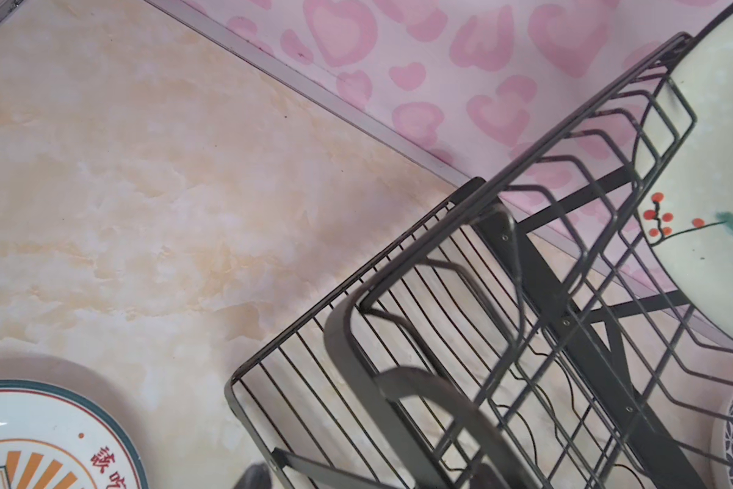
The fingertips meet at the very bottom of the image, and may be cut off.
Report the distance the dish rack at pixel (455, 326) lies ahead of the fingertips along the gripper's heading.
A. 17.2 centimeters B. 7.6 centimeters C. 25.9 centimeters D. 11.4 centimeters
-> C
Which way should I jog the tool to line it up with the dish rack at pixel (455, 326), left or right?
A. left B. right
-> B
